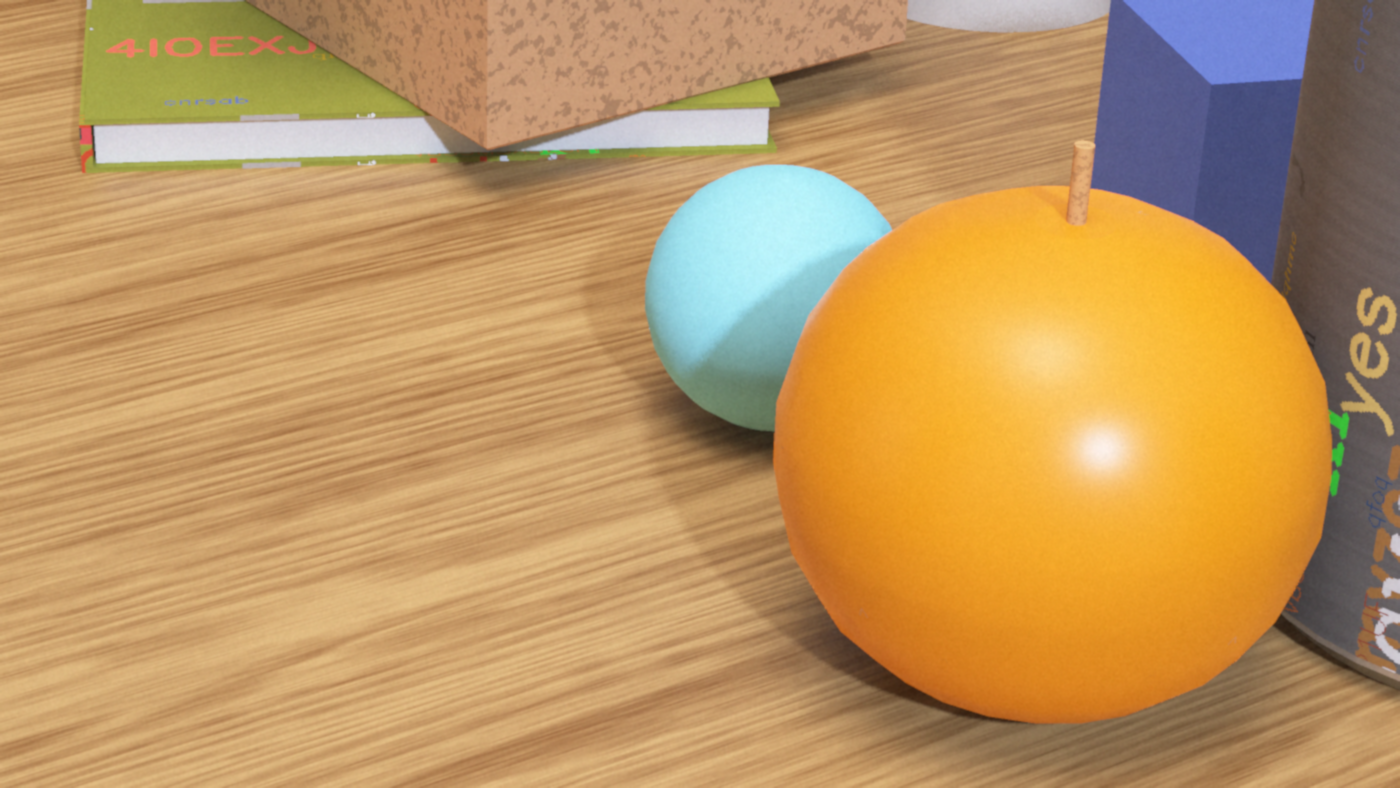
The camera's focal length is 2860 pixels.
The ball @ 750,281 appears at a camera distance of 0.409m.
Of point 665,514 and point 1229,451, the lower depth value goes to point 1229,451.
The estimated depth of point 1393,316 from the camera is 0.355m.
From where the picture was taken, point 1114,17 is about 0.486m away.
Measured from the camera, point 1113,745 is 0.365m away.
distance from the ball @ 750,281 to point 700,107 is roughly 0.115m
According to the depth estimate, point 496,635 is 0.381m from the camera.
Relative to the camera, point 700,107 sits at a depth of 0.518m.
